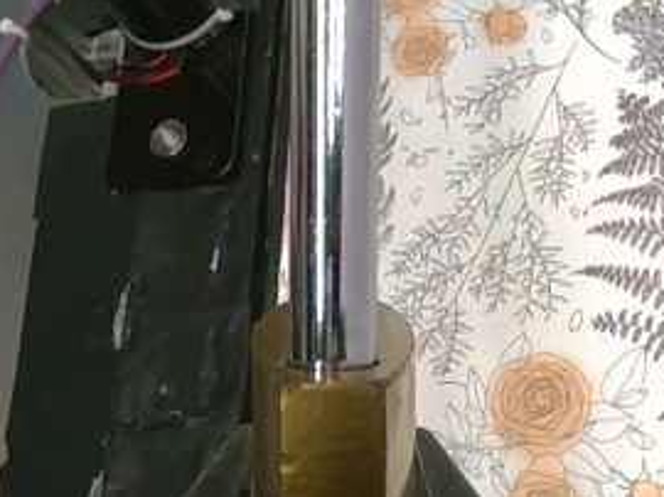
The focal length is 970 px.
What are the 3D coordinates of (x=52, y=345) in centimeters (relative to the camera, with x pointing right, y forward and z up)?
(-13.2, 45.7, -4.6)

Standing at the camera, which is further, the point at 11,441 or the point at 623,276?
the point at 11,441

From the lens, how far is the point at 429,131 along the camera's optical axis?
433 mm

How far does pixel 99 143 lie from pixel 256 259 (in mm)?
116

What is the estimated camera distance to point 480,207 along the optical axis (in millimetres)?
410

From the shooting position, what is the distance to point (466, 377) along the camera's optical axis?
38.3cm

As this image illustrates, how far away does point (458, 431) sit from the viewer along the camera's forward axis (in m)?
0.38

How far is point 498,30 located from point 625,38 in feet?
0.18

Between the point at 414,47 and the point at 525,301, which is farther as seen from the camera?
the point at 414,47

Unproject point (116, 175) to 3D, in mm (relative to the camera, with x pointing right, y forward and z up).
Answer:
(-106, 481, 35)

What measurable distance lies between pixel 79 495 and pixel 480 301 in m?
0.20

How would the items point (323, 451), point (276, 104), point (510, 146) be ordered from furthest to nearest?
point (276, 104), point (510, 146), point (323, 451)

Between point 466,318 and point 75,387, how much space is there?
18.4cm

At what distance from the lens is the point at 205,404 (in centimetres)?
42.0

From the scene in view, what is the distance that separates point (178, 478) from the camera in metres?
0.41

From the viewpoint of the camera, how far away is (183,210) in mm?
463

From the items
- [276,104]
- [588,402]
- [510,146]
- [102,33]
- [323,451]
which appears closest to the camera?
[323,451]

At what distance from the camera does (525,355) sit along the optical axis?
1.243ft

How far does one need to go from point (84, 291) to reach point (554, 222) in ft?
0.73

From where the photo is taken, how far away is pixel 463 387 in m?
0.38

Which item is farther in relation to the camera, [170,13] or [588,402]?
[170,13]

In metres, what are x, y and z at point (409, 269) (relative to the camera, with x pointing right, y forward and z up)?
(0.033, 0.410, -0.009)
